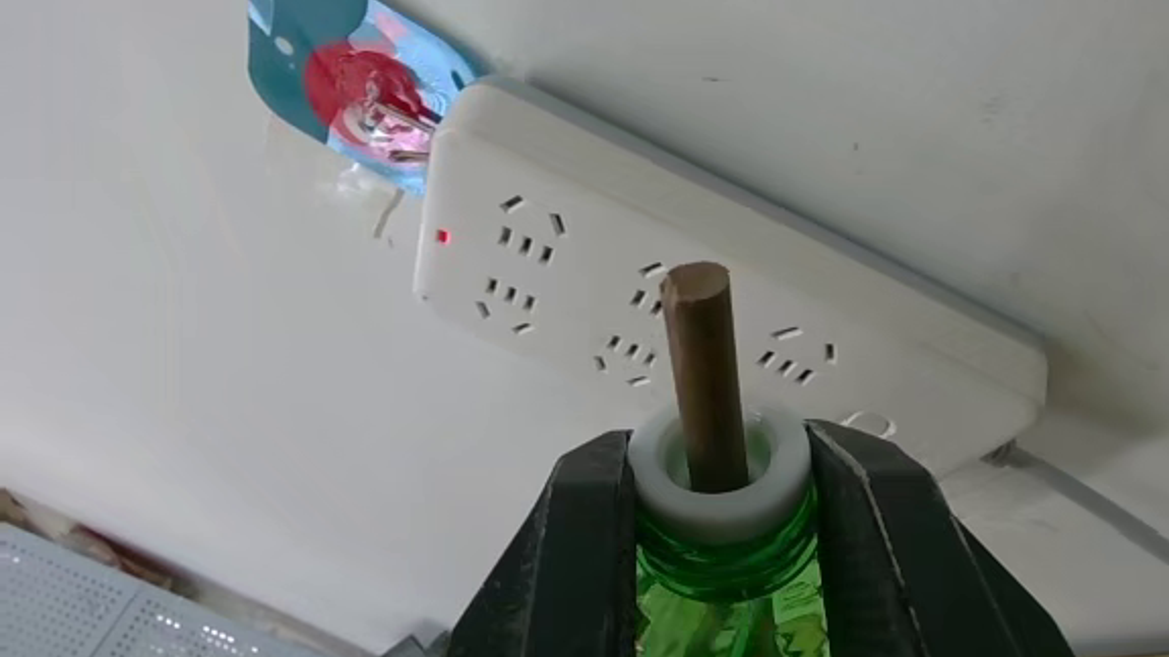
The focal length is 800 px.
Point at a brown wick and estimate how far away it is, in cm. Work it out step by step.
Position in the image: (704, 373)
Edges: (693, 263), (718, 491)
Apparent span = √((718 - 693)² + (491 - 263)²) = 229 px
True span ≈ 2.6 cm
Depth = focal length · true span / apparent span = 800 · 2.6 / 229 = 9.1 cm
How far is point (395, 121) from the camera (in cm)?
24.2
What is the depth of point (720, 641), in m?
0.095
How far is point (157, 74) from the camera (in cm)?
28.0
